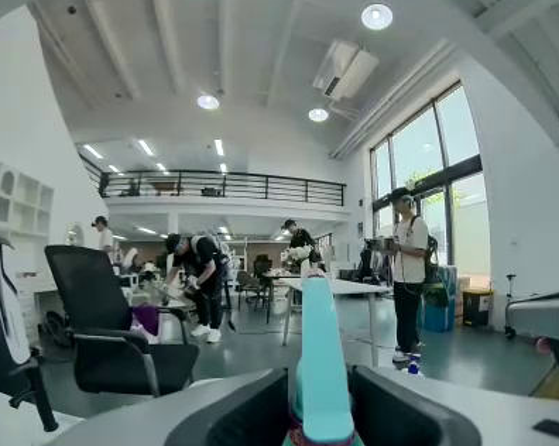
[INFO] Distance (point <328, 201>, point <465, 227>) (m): 3.97
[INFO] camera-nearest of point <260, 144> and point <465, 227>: point <465, 227>
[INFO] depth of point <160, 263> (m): 6.30
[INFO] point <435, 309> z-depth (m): 2.10
